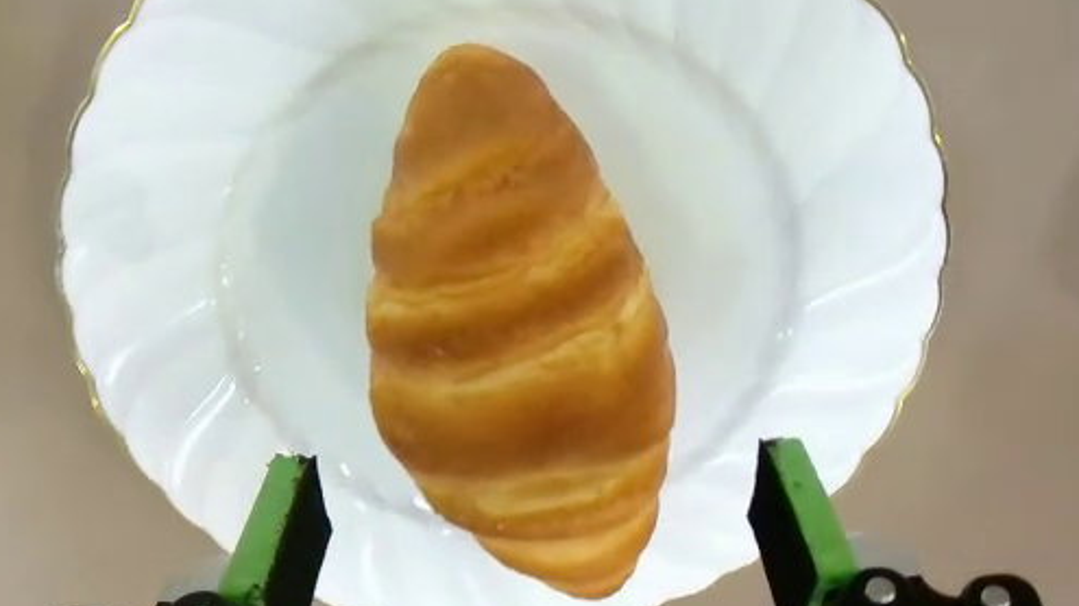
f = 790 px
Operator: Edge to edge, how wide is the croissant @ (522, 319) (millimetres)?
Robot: I'd put it at 63mm.
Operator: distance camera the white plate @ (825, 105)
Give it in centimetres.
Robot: Roughly 16.5cm.
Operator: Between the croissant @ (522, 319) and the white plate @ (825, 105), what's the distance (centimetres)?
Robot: It's about 8.5cm.
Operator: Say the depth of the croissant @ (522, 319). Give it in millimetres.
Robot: Roughly 150mm.
